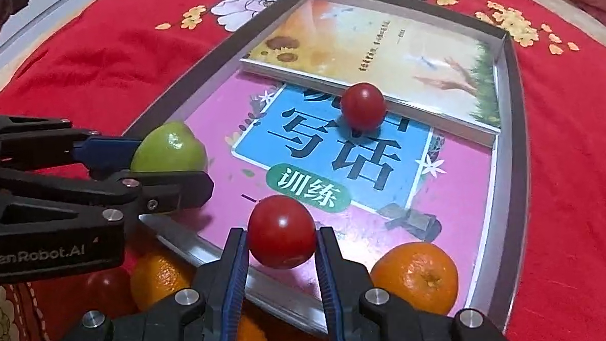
### Hey, which is nearer the camera, the pink book seen at 455,182 or the red tomato seen at 281,232? Answer in a sentence.
From the camera's viewpoint, the closer of the pink book seen at 455,182 and the red tomato seen at 281,232 is the red tomato.

### i need the depth for the orange seen at 415,276
No need to be exact. Answer in a sentence.
The distance from the camera to the orange seen at 415,276 comes out to 11 cm.

### What's the 3D distance the pink book seen at 455,182 to the orange seen at 415,276? No need to be exact. Answer in a sentence.
The direct distance between the pink book seen at 455,182 and the orange seen at 415,276 works out to 9 cm.

